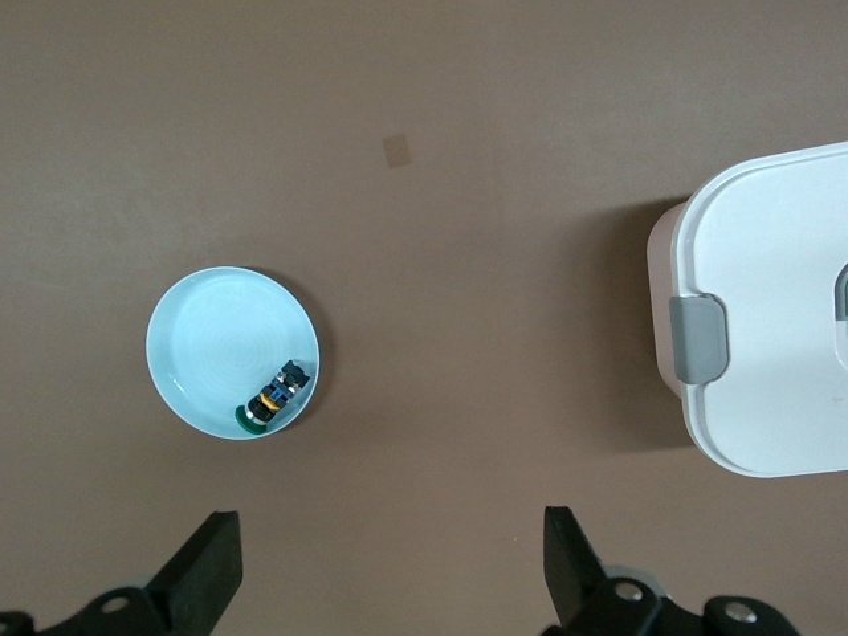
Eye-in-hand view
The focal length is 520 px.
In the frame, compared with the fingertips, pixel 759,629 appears lower.
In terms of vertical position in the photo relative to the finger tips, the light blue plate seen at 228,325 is further up.
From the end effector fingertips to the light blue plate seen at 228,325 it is 43.2 centimetres.
